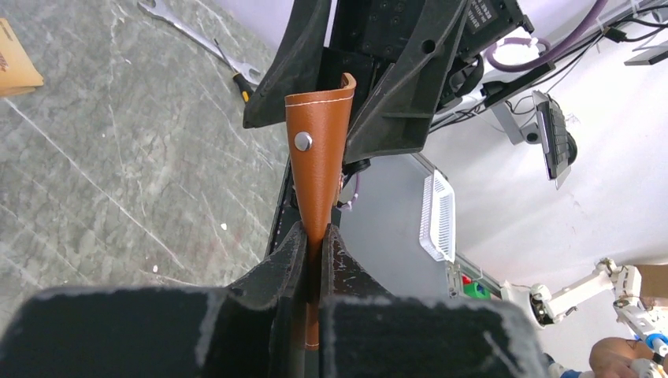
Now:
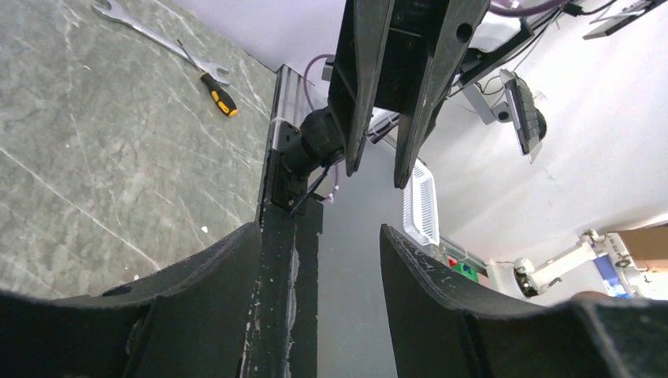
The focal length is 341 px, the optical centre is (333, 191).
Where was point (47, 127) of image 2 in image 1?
[87, 117]
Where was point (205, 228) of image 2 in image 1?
[224, 225]
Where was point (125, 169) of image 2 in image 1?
[154, 162]
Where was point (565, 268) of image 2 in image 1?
[582, 297]
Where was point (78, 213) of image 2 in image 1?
[107, 201]
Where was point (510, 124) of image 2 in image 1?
[539, 147]
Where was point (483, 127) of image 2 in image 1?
[510, 146]
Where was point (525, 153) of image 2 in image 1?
[552, 177]
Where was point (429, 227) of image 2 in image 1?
[445, 243]
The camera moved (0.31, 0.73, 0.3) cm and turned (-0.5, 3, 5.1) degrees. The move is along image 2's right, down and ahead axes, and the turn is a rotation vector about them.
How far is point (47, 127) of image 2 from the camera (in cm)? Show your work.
In image 1: (87, 117)
Lens distortion: small
Corrected for the turn = (87, 117) rotated by (0.5, -3, -5.1) degrees = (52, 135)
Parallax in y = 135 - 127 = 8 px, too small to triangulate
Estimated depth ~ 38.0 cm
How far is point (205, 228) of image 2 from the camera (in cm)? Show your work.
In image 1: (224, 225)
Lens distortion: small
Corrected for the turn = (224, 225) rotated by (0.5, -3, -5.1) degrees = (208, 233)
Parallax in y = 233 - 228 = 5 px, too small to triangulate
Estimated depth ~ 46.0 cm
